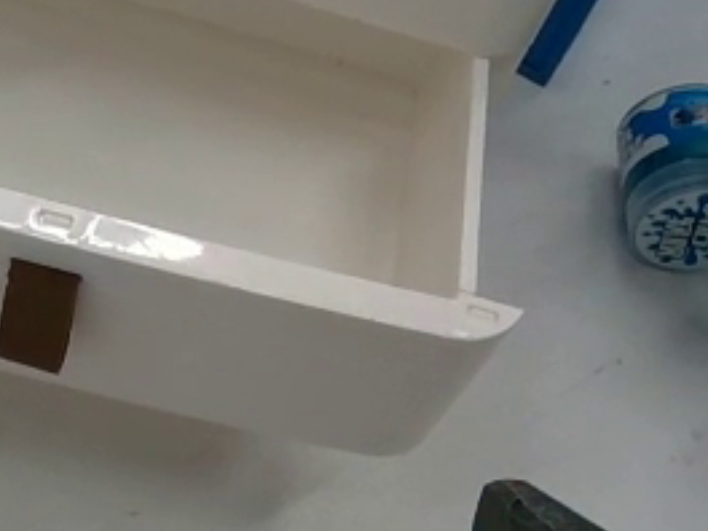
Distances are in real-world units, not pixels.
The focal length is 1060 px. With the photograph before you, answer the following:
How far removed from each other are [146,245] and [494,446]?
0.753 feet

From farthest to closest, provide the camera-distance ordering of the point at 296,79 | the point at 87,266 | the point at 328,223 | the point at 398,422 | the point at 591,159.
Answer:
the point at 591,159
the point at 296,79
the point at 328,223
the point at 398,422
the point at 87,266

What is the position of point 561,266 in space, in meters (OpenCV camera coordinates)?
(0.102, 0.002, 0.543)

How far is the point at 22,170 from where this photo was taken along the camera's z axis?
37.1cm

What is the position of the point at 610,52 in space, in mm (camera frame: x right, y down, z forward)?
(150, -125, 666)

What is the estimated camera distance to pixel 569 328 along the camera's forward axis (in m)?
0.520

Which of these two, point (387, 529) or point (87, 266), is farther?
point (387, 529)

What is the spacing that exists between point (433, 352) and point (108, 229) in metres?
0.098

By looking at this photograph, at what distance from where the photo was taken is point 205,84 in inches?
16.61

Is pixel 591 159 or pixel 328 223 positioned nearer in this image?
pixel 328 223

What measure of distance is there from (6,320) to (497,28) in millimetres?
181

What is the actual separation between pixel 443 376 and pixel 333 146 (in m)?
0.136

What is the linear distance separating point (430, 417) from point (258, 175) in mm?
121

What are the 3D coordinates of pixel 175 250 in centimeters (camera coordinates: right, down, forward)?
(-4.9, -0.4, 28.7)

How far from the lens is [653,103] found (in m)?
0.561

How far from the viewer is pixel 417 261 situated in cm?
36.7

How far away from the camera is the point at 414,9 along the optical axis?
0.354 meters

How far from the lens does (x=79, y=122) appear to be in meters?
0.391

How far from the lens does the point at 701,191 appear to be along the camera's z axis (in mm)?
523

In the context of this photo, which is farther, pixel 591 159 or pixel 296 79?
pixel 591 159

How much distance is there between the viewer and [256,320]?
29.9cm

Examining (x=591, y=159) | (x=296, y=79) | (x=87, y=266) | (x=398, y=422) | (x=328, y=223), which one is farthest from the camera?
(x=591, y=159)

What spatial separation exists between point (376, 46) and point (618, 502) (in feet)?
0.720
